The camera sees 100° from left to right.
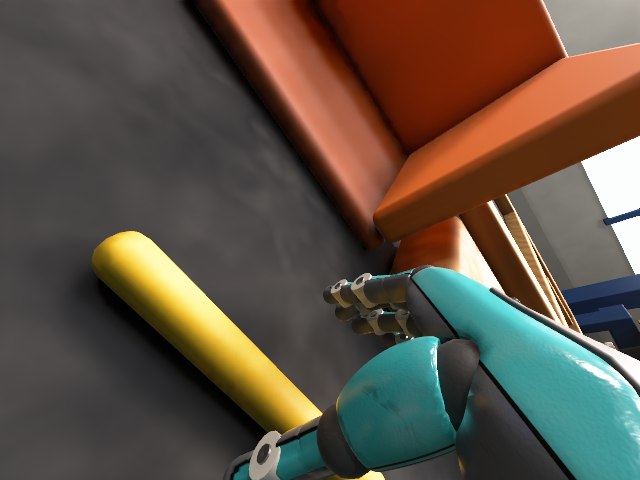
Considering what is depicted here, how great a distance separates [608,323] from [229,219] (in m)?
3.006

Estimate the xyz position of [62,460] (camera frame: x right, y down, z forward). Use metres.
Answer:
(-0.067, 0.057, 0.070)

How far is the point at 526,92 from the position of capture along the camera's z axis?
9.28 inches

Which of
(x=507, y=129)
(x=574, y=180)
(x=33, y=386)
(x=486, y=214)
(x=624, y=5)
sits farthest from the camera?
(x=574, y=180)

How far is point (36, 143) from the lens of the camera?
3.64 inches

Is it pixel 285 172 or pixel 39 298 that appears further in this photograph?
pixel 285 172

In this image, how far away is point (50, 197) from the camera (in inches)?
3.52

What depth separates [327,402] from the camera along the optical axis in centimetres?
13.8

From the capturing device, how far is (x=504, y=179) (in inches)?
6.24

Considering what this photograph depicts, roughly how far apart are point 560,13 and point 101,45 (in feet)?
13.229

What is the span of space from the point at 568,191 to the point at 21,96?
4.407 meters

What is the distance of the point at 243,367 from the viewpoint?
0.095 metres

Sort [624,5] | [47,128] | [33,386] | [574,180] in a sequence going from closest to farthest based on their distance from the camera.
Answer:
[33,386] → [47,128] → [624,5] → [574,180]

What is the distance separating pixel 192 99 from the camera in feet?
0.501

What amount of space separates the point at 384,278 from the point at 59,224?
0.365 ft

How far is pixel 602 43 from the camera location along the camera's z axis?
257.3cm

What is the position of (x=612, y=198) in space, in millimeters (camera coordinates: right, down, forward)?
(3329, -472, 3066)

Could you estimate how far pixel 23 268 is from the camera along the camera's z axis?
78 millimetres

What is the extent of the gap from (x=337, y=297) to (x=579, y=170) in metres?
4.265

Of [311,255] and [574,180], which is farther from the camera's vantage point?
[574,180]

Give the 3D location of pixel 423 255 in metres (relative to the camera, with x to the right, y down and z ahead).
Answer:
(0.081, 0.012, 0.211)

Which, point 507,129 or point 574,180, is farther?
point 574,180

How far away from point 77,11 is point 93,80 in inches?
1.53
